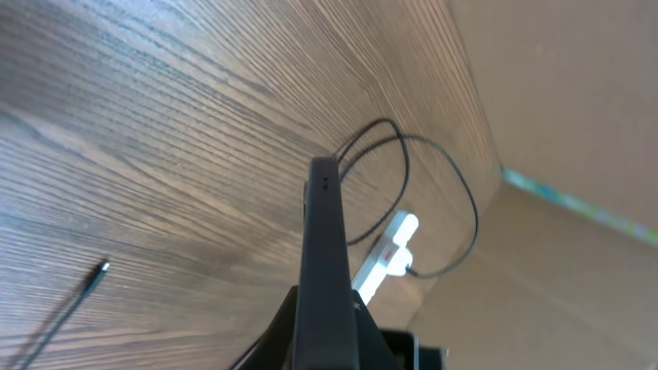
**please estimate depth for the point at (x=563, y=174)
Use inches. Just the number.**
27.5

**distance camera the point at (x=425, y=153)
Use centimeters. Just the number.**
58.3

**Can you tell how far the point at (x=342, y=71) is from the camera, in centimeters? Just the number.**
38.4

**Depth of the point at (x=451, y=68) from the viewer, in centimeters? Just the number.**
52.5

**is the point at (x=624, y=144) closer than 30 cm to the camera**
No

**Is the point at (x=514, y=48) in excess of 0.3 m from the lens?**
Yes

